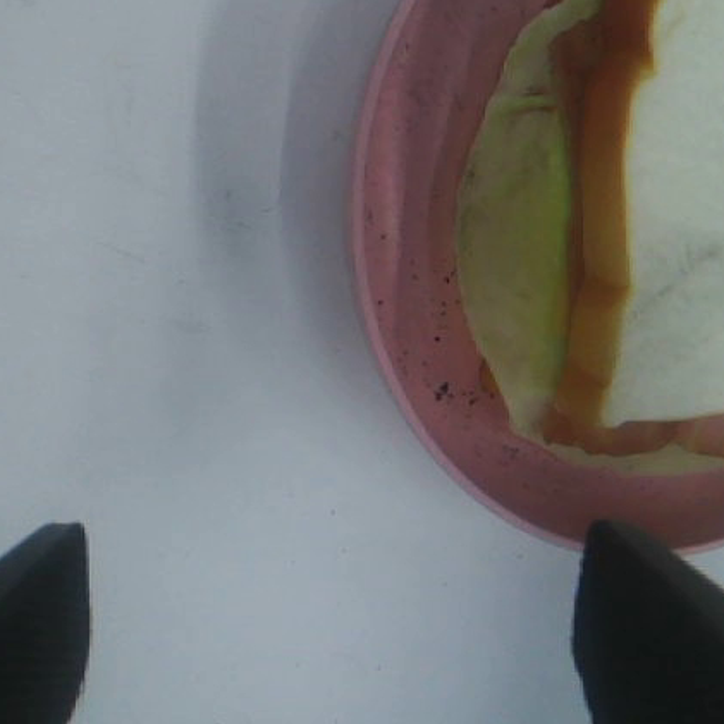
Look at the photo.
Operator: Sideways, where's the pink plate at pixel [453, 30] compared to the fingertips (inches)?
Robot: 1.4 inches right
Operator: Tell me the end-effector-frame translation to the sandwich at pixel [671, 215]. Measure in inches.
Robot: 3.5 inches right / 1.1 inches up / 4.8 inches forward
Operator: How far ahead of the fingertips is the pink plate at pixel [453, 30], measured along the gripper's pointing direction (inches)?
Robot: Around 6.1 inches
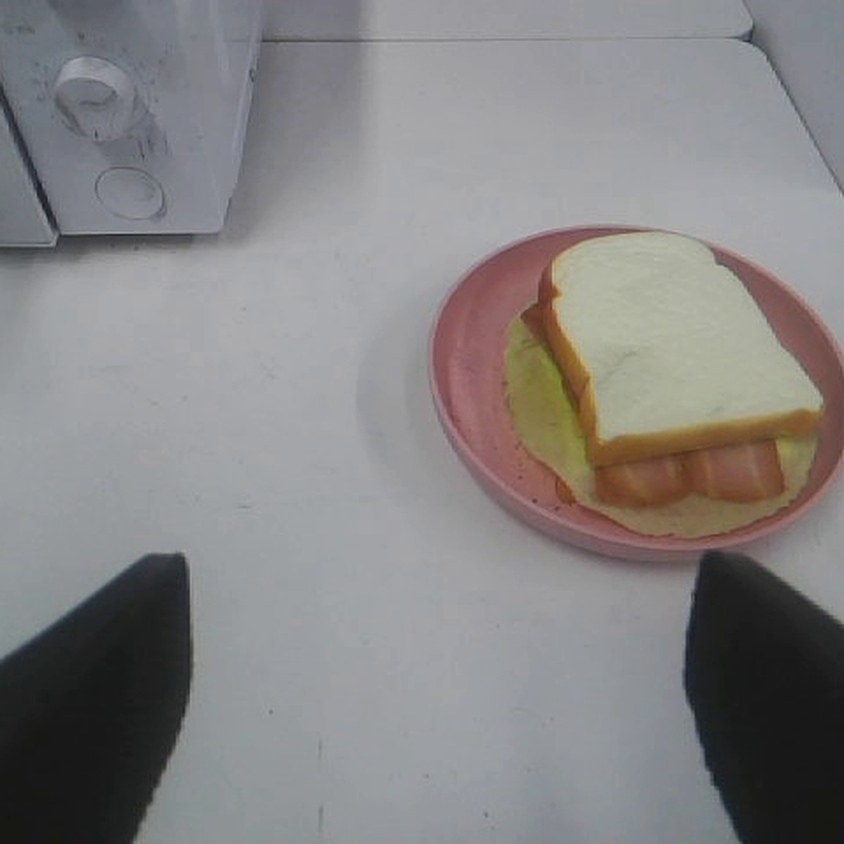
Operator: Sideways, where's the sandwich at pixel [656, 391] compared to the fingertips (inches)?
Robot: 4.0 inches right
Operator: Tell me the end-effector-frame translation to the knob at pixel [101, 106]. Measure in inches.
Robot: 6.2 inches left / 1.9 inches up / 13.7 inches forward
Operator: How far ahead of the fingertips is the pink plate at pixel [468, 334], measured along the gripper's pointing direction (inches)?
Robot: Around 13.6 inches
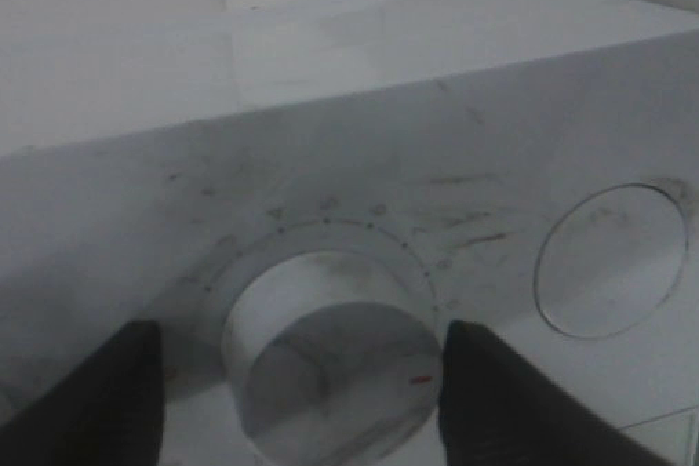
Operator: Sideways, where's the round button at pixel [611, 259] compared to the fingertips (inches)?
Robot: 2.5 inches right
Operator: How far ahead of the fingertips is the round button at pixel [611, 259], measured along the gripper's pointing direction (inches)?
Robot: Around 1.0 inches
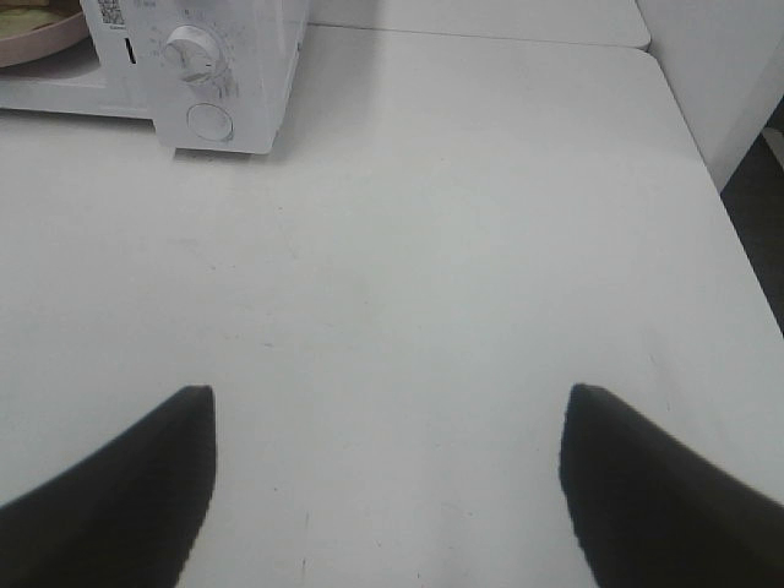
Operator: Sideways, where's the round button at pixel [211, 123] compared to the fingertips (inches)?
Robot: 5.4 inches left
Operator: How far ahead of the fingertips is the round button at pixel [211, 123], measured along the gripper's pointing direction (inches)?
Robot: Around 15.9 inches
